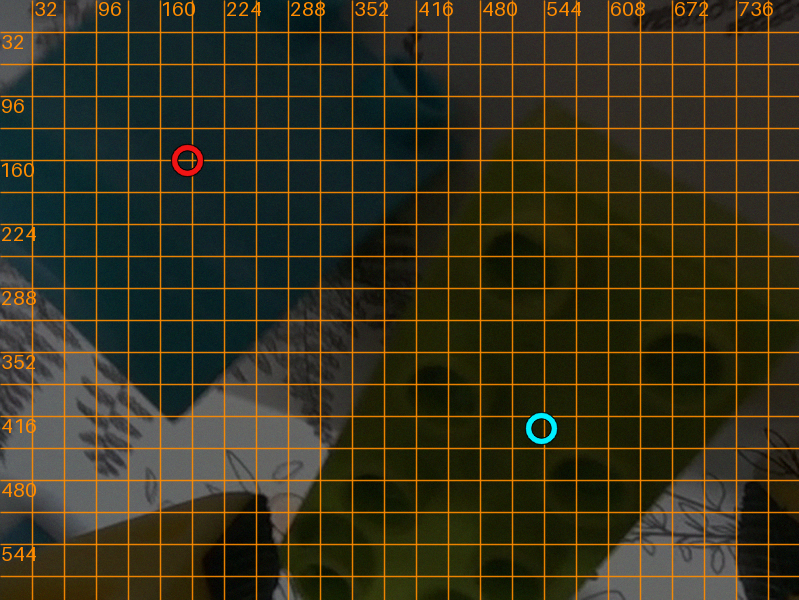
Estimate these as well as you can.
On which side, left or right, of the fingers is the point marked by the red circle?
Looks like left.
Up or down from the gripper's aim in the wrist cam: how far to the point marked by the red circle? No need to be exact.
Looks like 50 mm up.
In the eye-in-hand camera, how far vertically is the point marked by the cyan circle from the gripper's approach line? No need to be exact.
Should be 23 mm up.
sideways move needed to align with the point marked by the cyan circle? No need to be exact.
Maybe 3 mm to the right.
